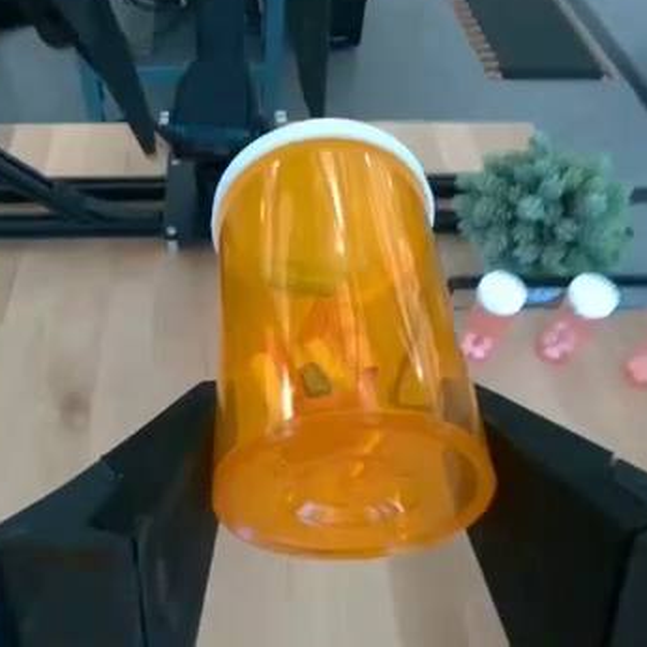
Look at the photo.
Guess the length of the large orange bottle. In centimeters, please.
7.9 cm.

Does a 2 cm opening suffice to grasp the large orange bottle across its width?
No.

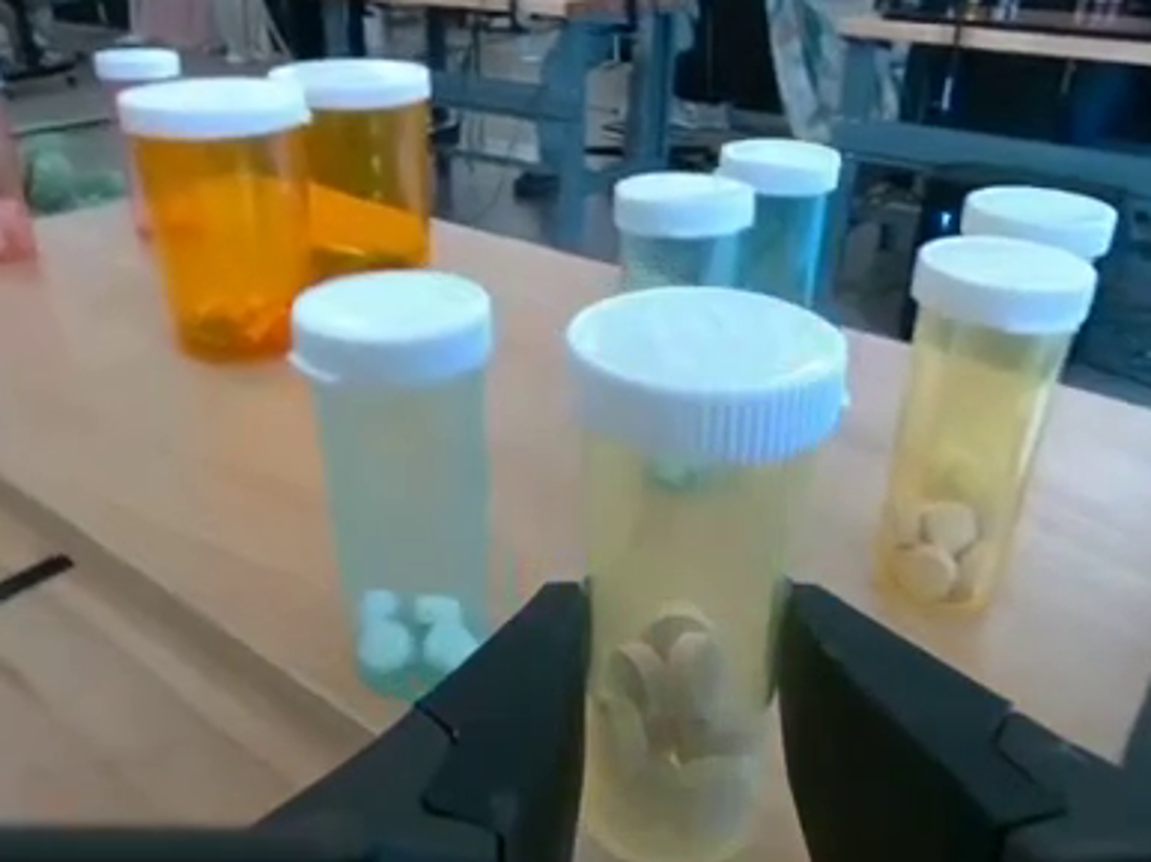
Guess the length of the pale green bottle at pixel column 395, row 481. In centimeters, please.
6.7 cm.

